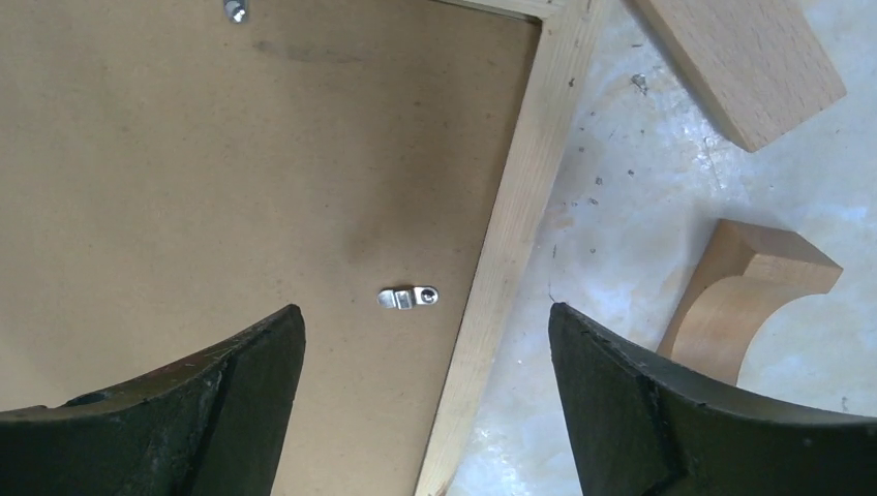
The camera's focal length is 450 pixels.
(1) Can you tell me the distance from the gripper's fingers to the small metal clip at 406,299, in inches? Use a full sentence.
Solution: Right now, the small metal clip at 406,299 is 1.4 inches from the gripper tips.
